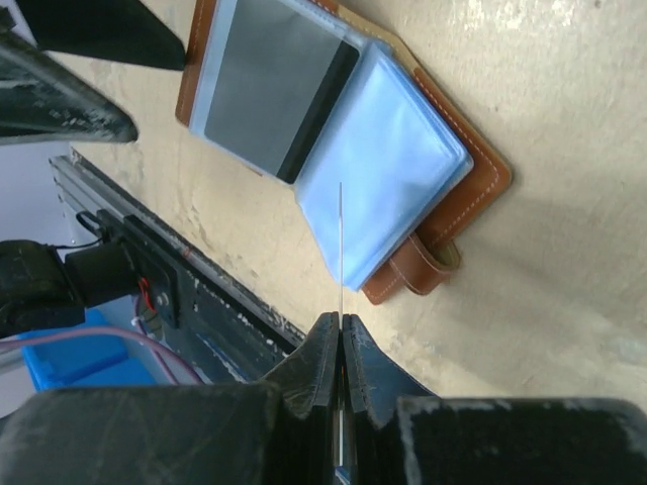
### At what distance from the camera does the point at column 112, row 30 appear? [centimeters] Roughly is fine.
approximately 21 cm

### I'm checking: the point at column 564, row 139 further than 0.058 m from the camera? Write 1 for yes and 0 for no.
1

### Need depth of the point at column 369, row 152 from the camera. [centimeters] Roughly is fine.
approximately 18 cm

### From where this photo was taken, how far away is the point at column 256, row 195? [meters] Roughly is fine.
approximately 0.29 m

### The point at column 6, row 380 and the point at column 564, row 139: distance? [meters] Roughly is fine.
approximately 1.05 m

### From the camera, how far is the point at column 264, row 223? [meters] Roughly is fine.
approximately 0.30 m

